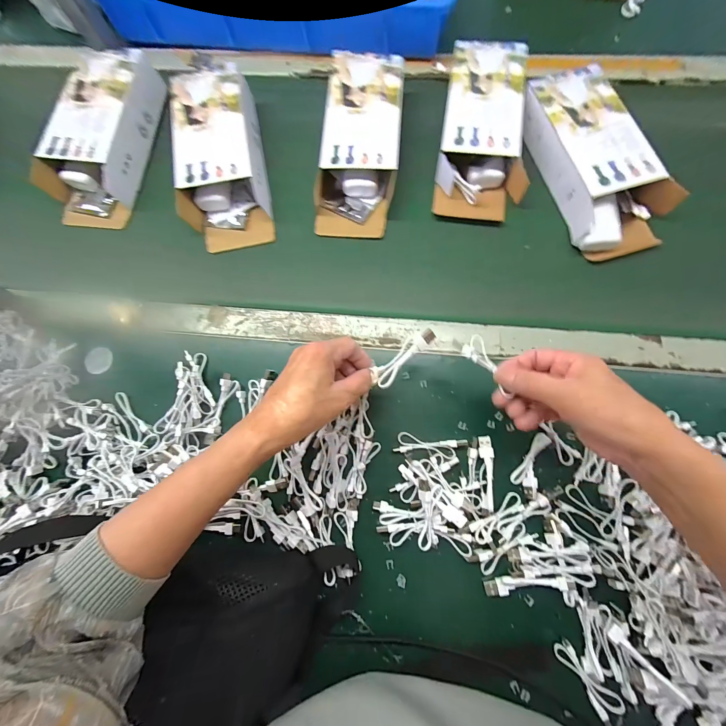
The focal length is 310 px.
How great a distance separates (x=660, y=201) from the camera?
39.5cm

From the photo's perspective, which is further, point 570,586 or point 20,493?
point 20,493

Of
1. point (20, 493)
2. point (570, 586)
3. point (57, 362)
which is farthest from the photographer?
point (57, 362)

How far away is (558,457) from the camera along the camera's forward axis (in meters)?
0.342

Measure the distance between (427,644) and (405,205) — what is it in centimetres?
51.5

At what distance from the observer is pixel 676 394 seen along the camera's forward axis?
0.354 meters

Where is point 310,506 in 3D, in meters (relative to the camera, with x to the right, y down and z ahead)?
(-0.056, 0.153, 0.335)

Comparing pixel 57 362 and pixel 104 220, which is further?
pixel 104 220

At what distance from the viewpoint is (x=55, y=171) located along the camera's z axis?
17.32 inches

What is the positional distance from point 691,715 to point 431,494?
30.7 cm

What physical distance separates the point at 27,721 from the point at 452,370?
1.296 ft

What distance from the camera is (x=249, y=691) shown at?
0.923ft

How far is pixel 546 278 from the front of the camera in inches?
16.66

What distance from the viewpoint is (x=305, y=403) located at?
0.250 meters

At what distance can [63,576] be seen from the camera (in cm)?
20.5

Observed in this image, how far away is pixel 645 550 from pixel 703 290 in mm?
433

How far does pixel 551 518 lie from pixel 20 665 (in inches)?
16.54

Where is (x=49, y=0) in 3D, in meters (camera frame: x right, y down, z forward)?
(-0.473, -0.549, 0.475)

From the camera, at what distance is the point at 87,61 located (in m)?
0.455

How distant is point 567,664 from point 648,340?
35.4 cm

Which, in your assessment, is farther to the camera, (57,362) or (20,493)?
(57,362)

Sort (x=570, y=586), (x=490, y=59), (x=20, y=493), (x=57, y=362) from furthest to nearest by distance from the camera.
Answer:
(x=490, y=59) > (x=57, y=362) > (x=20, y=493) > (x=570, y=586)

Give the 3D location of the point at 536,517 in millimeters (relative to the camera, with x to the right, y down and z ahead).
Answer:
(185, 164, 334)
